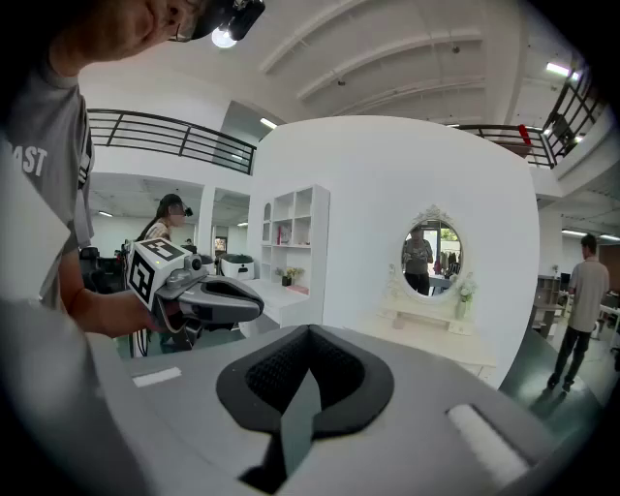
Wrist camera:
| the surface at (x=353, y=152) z distance from camera | 1.39 m |
| Distance (the surface at (x=367, y=252), the surface at (x=414, y=149)) | 1.03 m |
| extra depth of the surface at (x=289, y=158) over the surface at (x=417, y=151) | 1.14 m |
| Euclidean distance the surface at (x=320, y=170) to the surface at (x=417, y=151) | 1.09 m |
| line length the surface at (x=372, y=267) to the surface at (x=353, y=152) | 1.23 m |
| the surface at (x=414, y=149) range from camera | 0.99 m |
| farther from camera (the surface at (x=320, y=170) vs the surface at (x=367, y=252)) | The surface at (x=320, y=170) |
